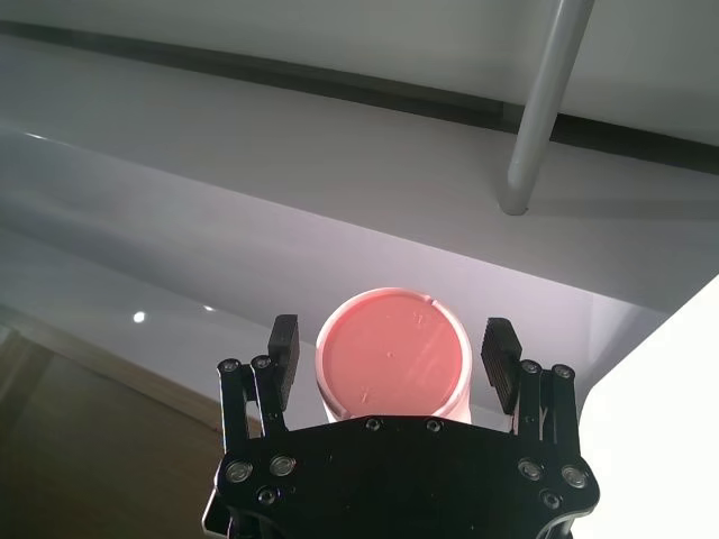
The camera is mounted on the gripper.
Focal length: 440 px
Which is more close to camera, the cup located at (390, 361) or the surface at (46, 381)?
the cup located at (390, 361)

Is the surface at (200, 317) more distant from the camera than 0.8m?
yes

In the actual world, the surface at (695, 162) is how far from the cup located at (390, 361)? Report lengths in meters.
about 0.961m

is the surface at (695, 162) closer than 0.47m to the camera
no

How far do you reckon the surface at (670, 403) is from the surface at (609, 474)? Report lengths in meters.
about 0.164m

